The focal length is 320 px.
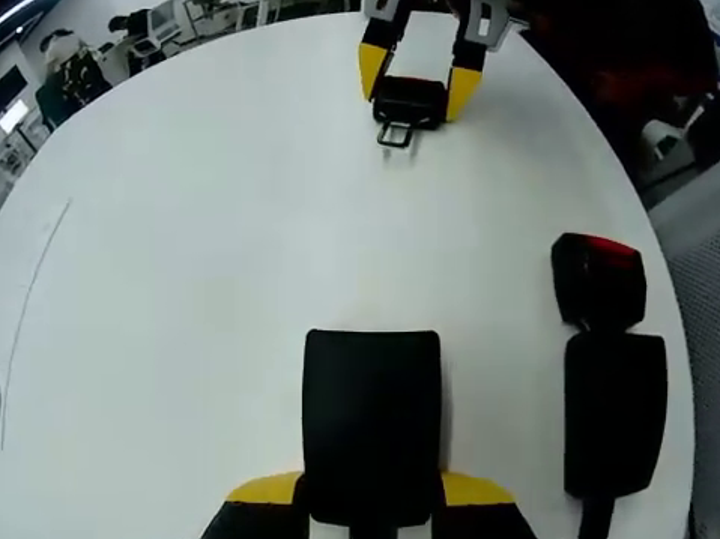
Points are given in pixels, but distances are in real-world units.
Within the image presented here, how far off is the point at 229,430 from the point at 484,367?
0.13m

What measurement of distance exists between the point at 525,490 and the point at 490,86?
0.33 m

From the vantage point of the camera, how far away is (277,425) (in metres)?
0.13

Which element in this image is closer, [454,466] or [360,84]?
[454,466]

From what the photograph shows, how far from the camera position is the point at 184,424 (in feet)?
0.44

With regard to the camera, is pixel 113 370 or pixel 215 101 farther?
pixel 215 101

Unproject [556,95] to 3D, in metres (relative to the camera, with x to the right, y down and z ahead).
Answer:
(0.208, -0.200, 0.259)

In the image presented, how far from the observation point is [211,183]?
21.4cm

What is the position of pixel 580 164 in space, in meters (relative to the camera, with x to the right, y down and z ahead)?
(0.177, -0.093, 0.204)

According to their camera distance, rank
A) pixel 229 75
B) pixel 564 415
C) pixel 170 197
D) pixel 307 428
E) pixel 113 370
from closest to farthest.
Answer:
pixel 307 428
pixel 564 415
pixel 113 370
pixel 170 197
pixel 229 75

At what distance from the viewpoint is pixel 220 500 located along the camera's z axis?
0.375 ft

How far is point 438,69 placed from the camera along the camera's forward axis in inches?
10.92

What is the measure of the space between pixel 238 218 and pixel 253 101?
0.15 metres

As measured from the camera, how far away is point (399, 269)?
0.547 ft

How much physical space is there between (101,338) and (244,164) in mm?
162

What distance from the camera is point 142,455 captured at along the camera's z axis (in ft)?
0.41

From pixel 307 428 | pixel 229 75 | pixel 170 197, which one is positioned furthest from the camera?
pixel 229 75

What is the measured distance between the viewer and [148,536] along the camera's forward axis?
0.10 metres

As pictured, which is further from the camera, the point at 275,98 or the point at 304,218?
the point at 275,98

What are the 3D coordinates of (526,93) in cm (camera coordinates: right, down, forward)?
(16.4, -18.6, 25.6)

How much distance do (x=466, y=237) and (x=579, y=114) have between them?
0.759 ft

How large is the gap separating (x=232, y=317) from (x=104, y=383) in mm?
107

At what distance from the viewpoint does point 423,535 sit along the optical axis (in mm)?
102
